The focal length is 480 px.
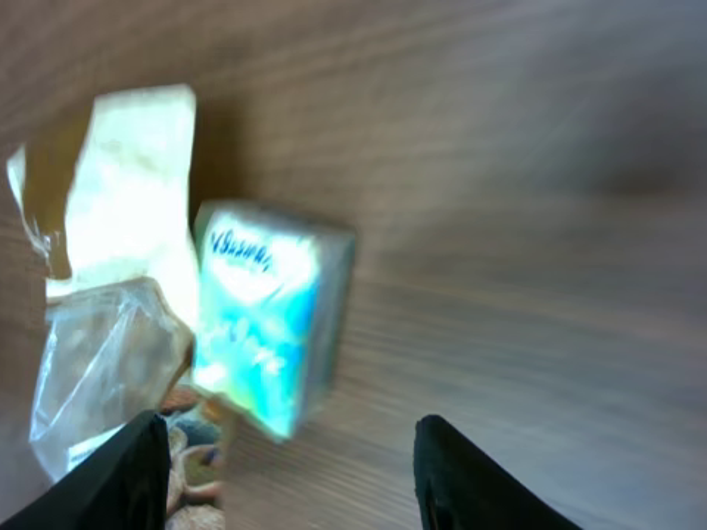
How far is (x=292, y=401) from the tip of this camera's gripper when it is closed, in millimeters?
72

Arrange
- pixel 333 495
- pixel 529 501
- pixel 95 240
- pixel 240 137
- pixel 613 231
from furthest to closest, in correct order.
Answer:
pixel 333 495
pixel 240 137
pixel 95 240
pixel 613 231
pixel 529 501

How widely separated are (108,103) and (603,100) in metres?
0.15

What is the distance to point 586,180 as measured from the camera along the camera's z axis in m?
0.13

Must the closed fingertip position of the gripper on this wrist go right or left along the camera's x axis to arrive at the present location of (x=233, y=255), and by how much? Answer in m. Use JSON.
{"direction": "left", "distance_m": 0.030}

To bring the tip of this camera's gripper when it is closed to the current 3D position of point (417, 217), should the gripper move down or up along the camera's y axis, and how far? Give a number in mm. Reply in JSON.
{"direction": "up", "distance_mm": 50}

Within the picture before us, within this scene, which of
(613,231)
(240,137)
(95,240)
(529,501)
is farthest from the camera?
(240,137)

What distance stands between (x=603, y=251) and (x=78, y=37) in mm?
224

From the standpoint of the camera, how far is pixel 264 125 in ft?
0.56

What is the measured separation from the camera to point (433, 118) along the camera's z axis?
146 millimetres

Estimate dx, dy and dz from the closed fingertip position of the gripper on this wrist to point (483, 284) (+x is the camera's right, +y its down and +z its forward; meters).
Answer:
(0.050, -0.028, 0.059)

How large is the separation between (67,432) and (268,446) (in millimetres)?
87

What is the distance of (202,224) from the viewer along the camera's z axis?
0.529ft

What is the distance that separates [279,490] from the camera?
8.65 inches

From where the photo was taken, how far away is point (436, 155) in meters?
0.15

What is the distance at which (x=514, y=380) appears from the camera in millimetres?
157

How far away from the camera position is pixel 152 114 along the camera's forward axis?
145 mm

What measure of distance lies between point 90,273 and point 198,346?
0.05 m

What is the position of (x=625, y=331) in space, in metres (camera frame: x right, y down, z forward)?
(0.074, 0.019, 0.140)

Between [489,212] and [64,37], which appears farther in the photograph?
[64,37]

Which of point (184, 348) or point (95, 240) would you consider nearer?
point (95, 240)

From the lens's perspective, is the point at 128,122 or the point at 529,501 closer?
the point at 529,501

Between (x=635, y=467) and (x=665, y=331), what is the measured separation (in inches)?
1.70

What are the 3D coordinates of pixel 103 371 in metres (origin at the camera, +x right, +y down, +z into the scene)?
(-0.104, 0.045, 0.190)

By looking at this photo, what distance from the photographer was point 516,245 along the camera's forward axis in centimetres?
14.6

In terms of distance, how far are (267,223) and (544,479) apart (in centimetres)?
12.3

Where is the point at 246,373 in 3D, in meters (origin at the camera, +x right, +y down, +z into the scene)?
(-0.038, 0.038, 0.167)
